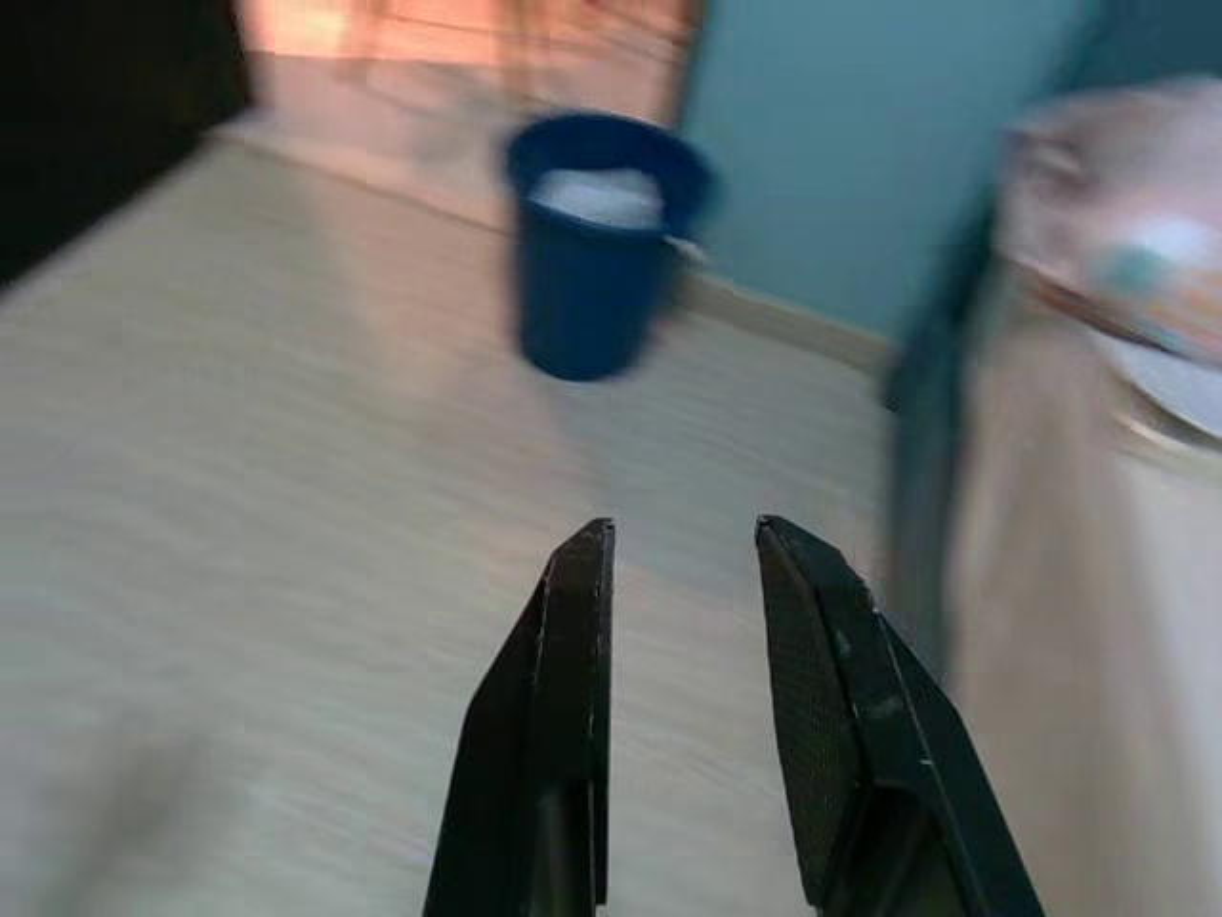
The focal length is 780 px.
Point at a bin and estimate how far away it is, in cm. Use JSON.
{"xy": [598, 266], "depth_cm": 95.2}
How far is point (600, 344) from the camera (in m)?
1.081
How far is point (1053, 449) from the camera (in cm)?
60.4
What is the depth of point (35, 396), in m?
0.964
